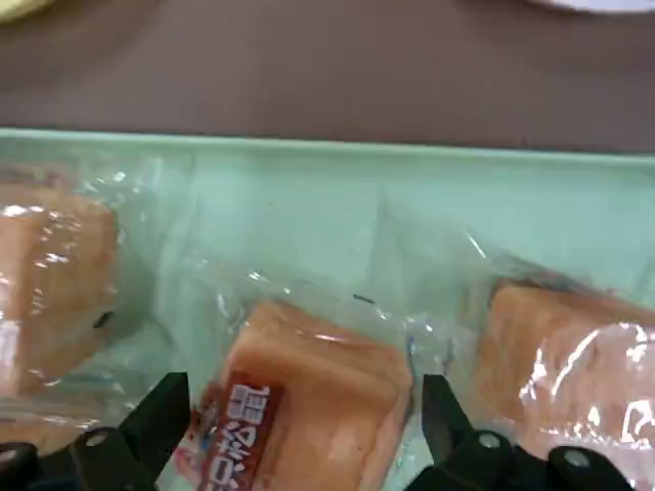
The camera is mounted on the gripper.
How far forward is the green tray at pixel (273, 204), measured from the fingertips along where the gripper points?
A) 1.4 cm
B) 2.7 cm
B
Left/right offset of the green tray at pixel (273, 204) with respect to the end effector?
Left: 1.7 cm.
Which way, up or down in the wrist camera picture, should the jaws move so they point straight at the green tray at pixel (273, 204)?
A) up
B) down
A
